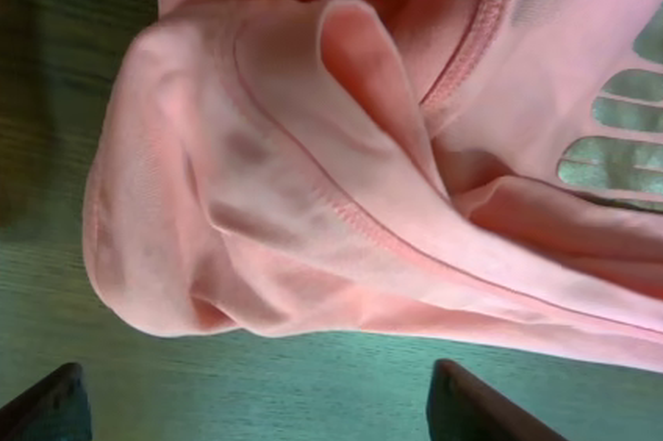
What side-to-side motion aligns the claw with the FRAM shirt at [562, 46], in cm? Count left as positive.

-8.4

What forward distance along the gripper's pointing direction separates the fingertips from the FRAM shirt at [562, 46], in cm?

7.4

